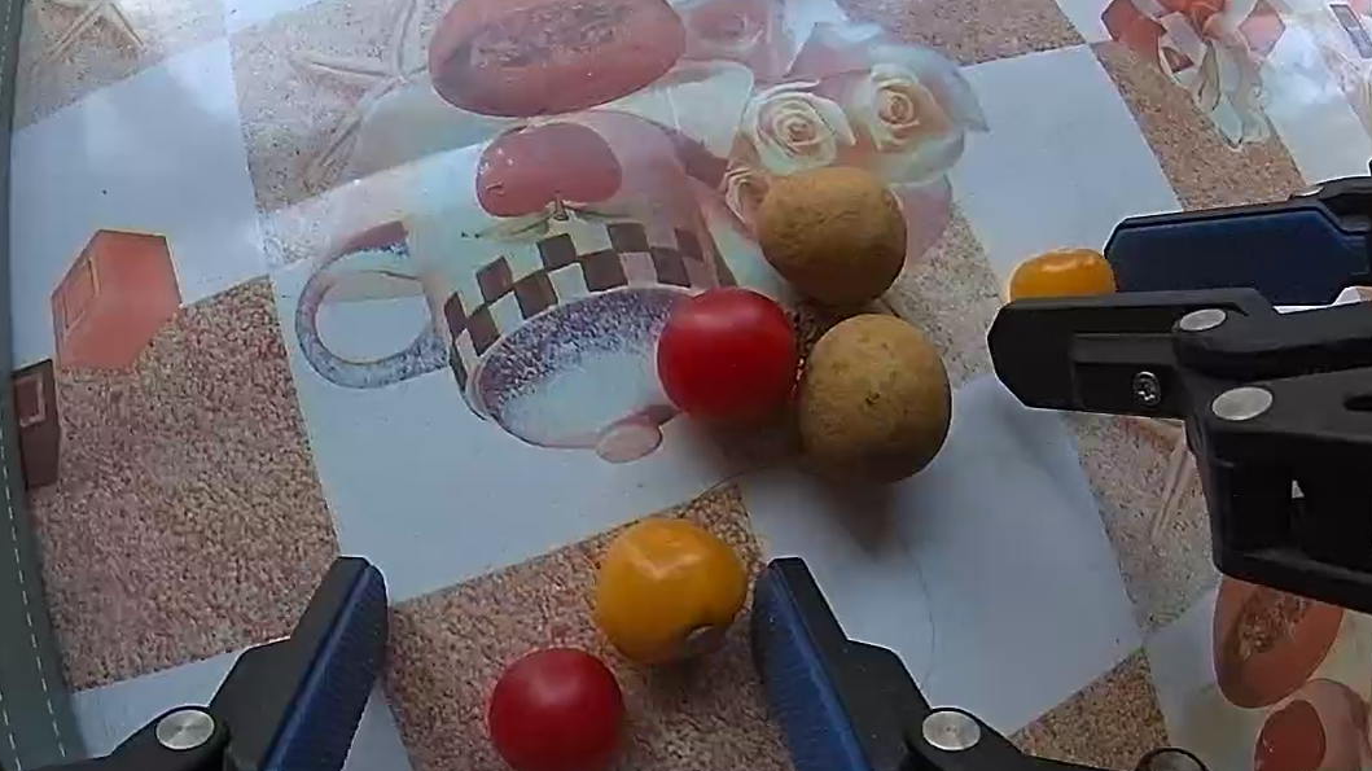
<question>Compared with the yellow-orange tomato at (1060,274), which side edge of the frame is the yellow tomato at (671,590) farther from, right or left?</question>
<answer>right</answer>
<question>Counting items across the picture from one side, which side, left or right, should you count from for the red cherry tomato at (556,706) to be counted before the yellow-orange tomato at (1060,274)?</question>
<answer>left</answer>
